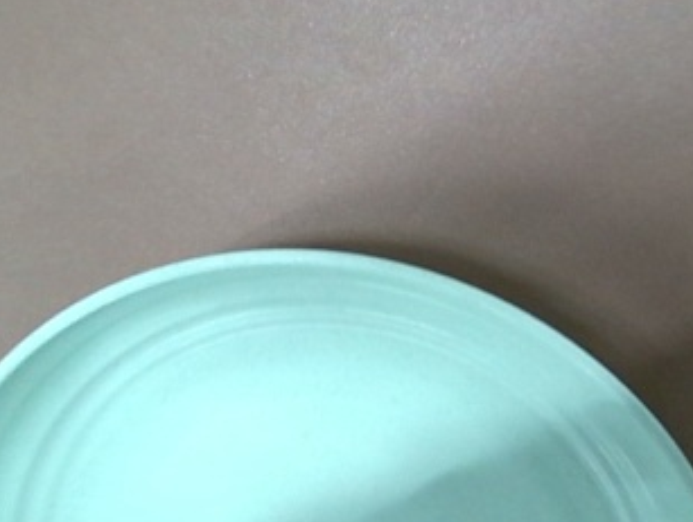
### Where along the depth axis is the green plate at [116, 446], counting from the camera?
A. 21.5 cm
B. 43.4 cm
A.

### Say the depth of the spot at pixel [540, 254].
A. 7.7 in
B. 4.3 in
A.

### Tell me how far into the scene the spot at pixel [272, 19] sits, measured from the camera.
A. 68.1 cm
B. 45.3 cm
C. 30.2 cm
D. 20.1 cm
D.

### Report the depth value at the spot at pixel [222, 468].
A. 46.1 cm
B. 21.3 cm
B.

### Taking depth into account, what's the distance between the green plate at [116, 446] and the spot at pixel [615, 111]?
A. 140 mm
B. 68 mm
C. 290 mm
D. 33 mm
A.

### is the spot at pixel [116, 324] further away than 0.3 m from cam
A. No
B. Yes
A.

